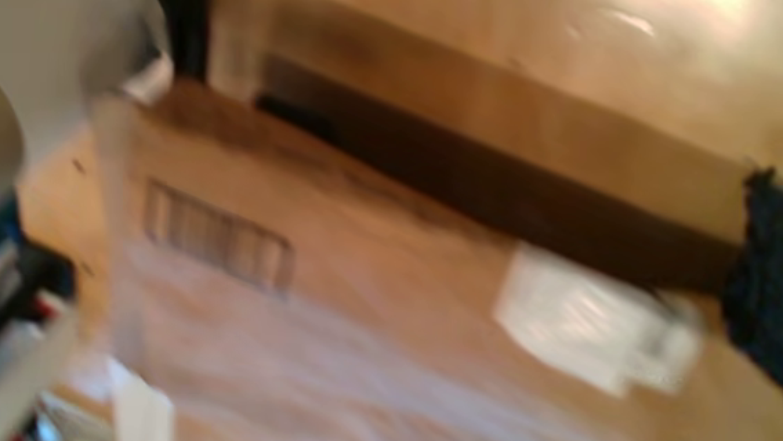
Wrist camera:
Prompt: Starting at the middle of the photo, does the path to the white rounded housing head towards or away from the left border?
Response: towards

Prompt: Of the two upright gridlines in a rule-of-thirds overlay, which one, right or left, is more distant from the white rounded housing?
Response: right

